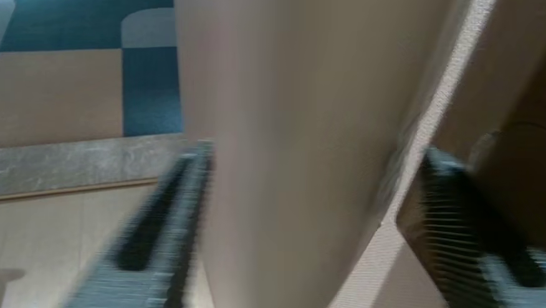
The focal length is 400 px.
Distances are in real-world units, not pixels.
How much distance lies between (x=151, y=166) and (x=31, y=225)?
0.39 metres

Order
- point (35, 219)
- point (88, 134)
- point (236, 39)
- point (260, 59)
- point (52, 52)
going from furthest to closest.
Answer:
point (52, 52), point (88, 134), point (35, 219), point (236, 39), point (260, 59)

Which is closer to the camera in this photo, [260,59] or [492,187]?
[492,187]

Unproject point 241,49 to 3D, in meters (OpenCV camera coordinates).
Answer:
(-0.033, -0.110, 0.431)

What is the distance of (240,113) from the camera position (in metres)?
0.47

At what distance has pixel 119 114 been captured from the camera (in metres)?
1.58

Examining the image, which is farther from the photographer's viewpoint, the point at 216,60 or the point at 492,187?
the point at 216,60

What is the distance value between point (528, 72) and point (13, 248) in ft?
4.30

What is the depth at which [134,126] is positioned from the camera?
1.53 meters

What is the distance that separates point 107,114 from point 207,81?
106.0 centimetres

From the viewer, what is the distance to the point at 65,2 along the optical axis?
228.9 cm

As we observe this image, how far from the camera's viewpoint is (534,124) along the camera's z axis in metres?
0.10

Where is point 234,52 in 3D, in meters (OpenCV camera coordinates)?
(-0.044, -0.115, 0.465)

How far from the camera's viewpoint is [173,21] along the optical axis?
2.21m

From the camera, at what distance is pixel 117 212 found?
1.23m

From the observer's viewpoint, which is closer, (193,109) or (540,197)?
(540,197)

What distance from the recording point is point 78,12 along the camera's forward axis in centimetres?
221.0

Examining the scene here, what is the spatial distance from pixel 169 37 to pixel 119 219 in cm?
116.9

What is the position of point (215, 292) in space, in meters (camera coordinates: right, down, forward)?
(-0.136, 0.328, 0.942)

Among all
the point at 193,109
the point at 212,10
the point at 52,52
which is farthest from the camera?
the point at 52,52

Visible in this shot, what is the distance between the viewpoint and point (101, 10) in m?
2.25

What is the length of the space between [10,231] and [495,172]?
1.34 m

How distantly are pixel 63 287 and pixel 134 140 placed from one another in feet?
1.92
